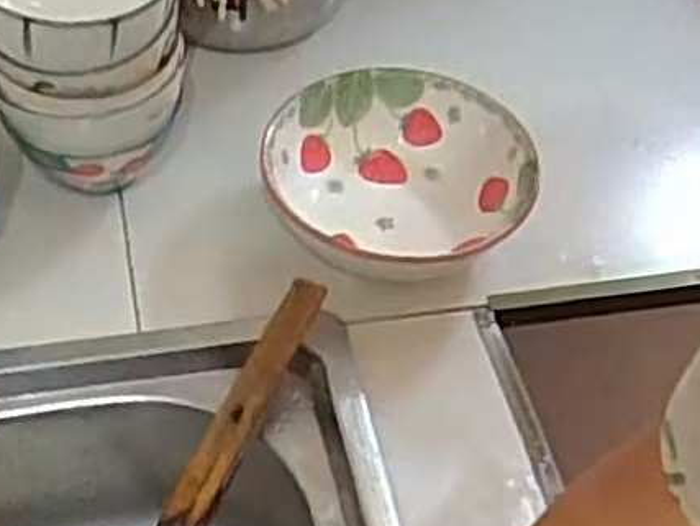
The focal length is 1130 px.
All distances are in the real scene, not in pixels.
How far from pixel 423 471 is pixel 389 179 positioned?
0.225 m

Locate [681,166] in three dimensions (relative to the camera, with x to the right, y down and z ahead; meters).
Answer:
(0.305, -0.090, 1.095)

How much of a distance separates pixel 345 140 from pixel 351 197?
45 mm

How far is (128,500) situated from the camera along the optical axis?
76.0cm

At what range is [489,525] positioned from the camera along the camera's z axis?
2.152 ft

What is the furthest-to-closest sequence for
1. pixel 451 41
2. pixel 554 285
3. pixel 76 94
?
1. pixel 451 41
2. pixel 554 285
3. pixel 76 94

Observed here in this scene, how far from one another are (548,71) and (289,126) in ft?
1.201

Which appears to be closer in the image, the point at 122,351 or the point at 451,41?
the point at 122,351

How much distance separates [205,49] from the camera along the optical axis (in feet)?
2.800

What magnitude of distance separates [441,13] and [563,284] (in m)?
0.349

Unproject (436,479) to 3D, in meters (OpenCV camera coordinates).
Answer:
(0.048, 0.123, 0.653)

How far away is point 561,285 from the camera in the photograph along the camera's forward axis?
74.7 cm

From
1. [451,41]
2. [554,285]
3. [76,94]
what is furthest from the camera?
[451,41]

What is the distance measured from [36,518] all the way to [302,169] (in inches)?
11.81

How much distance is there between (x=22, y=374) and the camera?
66.4 centimetres

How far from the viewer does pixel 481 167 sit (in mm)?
776

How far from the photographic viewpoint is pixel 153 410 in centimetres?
69.4

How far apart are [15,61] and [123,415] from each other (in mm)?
227

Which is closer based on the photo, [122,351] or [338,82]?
[122,351]

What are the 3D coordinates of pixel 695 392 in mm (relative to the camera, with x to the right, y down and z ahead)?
(100, 38, 346)

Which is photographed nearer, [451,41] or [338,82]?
[338,82]

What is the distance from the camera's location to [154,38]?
660mm

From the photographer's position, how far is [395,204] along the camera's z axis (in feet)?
2.515
